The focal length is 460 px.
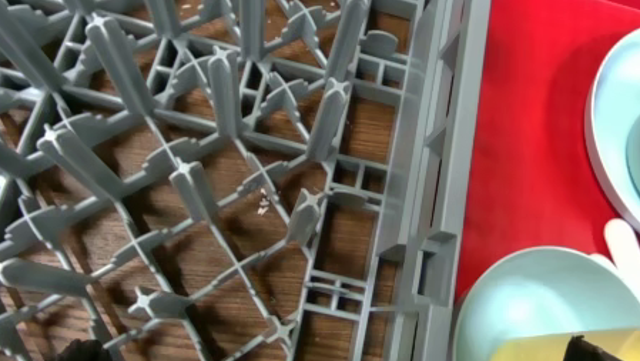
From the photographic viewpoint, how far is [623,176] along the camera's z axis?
30.9 cm

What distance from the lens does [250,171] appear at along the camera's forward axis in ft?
0.924

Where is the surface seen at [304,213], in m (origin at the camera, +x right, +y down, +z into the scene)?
(-0.006, 0.014, 0.194)

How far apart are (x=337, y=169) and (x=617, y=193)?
0.186 meters

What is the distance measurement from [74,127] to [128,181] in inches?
1.53

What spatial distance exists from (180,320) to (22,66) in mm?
152

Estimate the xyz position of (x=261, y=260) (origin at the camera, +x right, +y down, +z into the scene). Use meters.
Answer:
(-0.033, 0.045, 0.262)

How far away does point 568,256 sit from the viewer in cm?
24.6

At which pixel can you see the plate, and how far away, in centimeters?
(623, 129), 32.1 centimeters

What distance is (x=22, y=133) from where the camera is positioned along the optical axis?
0.272 metres

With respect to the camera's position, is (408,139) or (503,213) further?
(503,213)

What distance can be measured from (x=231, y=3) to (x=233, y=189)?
117mm

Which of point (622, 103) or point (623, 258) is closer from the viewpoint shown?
point (623, 258)

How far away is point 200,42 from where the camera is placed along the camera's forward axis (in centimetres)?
28.9

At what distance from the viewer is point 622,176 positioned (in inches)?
12.15

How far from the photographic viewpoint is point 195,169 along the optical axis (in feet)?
0.610

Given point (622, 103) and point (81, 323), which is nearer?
point (81, 323)

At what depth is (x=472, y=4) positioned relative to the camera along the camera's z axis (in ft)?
0.716
